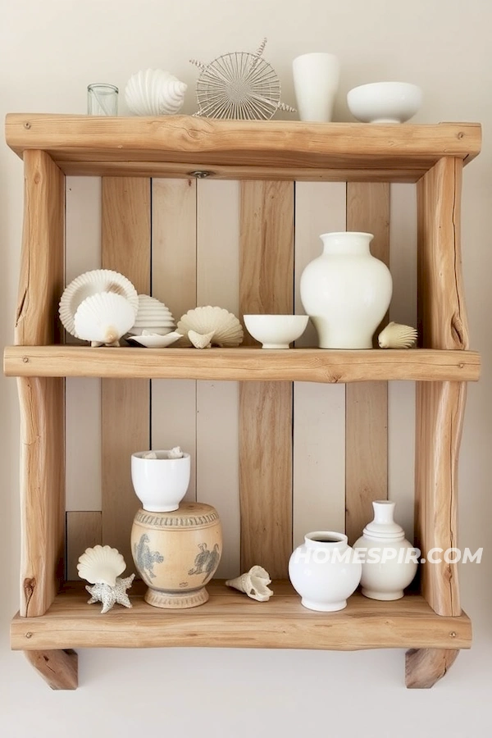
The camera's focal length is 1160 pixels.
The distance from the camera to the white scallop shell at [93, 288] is 1.974 metres.
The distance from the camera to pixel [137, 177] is 2.073 metres.
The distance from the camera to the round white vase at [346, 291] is 1.923 metres.
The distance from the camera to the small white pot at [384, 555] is 1.988 metres.
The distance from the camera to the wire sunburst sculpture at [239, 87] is 1.999 metres.
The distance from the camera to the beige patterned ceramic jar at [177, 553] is 1.915 metres.
